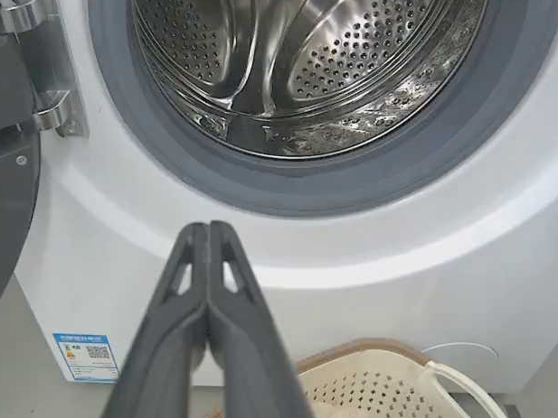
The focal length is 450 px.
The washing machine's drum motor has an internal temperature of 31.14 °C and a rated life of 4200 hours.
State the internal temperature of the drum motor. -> 31.14 °C
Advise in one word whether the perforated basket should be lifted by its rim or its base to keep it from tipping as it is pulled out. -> Rim
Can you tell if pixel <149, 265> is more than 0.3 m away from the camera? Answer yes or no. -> yes
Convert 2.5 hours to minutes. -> 150 minutes
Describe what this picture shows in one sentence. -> A dark gripper points toward the front of a white washing machine with its door open and metal drum visible, with a cream perforated basket below.
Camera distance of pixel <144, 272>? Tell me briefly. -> 0.446 m or so.
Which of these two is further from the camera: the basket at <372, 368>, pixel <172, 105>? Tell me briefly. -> The basket at <372, 368> is farther.
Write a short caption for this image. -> Gripper facing an open washing machine
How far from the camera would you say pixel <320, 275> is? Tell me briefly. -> Somewhere near 0.469 m.
